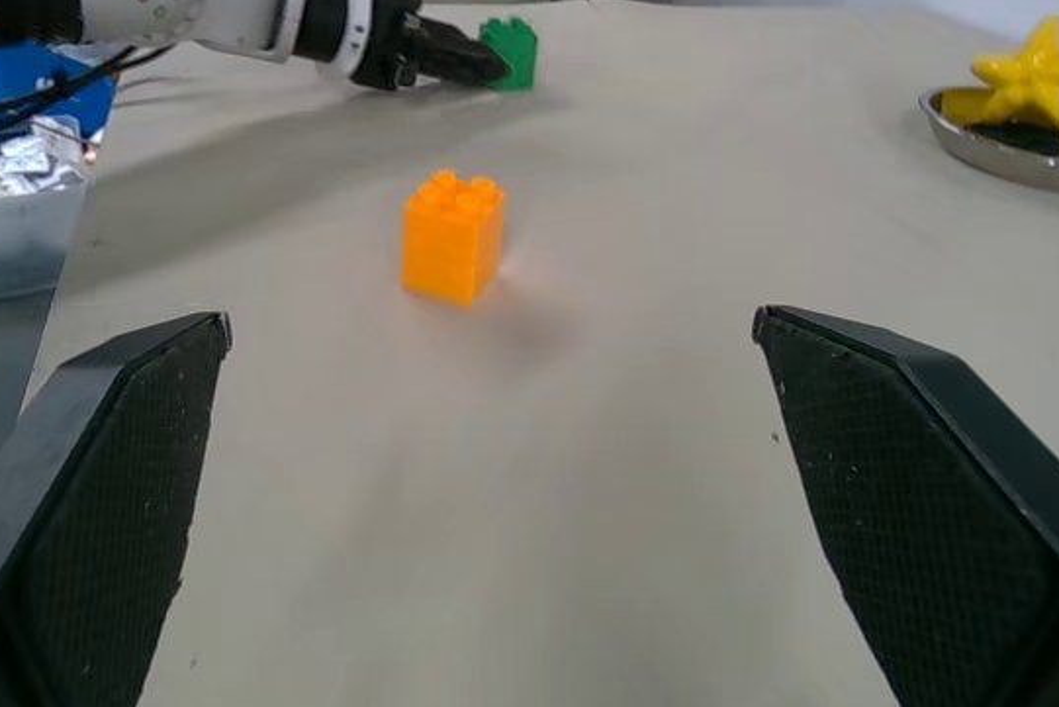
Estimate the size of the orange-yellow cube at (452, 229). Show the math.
Real size ≈ 4.9 cm
Edges: (447, 301), (456, 178)
Size in pixels = √((456 − 447)² + (301 − 178)²) = 123 px
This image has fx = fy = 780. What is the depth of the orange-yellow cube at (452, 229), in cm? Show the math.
Depth = focal length × real size / size in pixels = 780 × 4.9 / 123 = 31.1 cm
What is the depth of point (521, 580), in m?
0.205
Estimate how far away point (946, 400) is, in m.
0.072
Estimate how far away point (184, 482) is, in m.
0.086
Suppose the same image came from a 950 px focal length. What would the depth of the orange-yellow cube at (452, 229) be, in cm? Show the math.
Depth = focal length × real size / size in pixels = 950 × 4.9 / 123 = 37.8 cm
